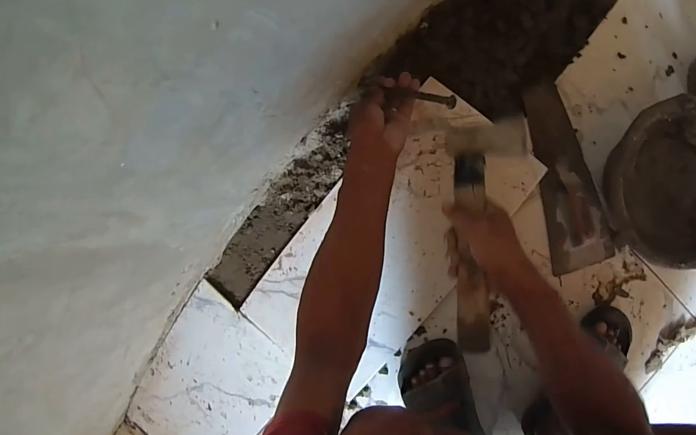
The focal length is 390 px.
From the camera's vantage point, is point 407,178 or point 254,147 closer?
point 254,147

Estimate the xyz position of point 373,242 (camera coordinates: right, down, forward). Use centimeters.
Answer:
(2.9, 2.8, 43.6)

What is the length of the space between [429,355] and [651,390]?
1.493 ft

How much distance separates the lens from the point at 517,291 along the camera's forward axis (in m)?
0.36

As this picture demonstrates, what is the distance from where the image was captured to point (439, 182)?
0.55 m

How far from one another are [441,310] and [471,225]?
0.22 metres

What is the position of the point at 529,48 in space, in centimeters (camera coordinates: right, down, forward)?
(26.3, -25.7, 49.1)

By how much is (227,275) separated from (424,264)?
349 mm

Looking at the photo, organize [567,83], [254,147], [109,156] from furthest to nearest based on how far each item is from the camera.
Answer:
[567,83], [254,147], [109,156]

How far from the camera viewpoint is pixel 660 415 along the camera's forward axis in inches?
19.83

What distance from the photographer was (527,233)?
0.53 m

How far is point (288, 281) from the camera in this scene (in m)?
0.62

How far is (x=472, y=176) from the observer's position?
435 mm

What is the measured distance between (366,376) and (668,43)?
2.567ft

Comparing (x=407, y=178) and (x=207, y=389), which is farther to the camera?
(x=207, y=389)

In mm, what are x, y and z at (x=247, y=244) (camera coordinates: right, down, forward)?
(-173, 46, 648)

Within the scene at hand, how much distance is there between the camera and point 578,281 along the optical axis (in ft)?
1.71

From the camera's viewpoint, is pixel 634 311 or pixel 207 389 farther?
pixel 207 389

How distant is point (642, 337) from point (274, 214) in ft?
2.22

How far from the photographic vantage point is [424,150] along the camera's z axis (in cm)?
55.4

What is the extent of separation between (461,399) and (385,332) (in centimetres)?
16.1

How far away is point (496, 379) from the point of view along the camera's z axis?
0.57 meters

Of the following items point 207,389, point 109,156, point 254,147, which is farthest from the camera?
point 207,389
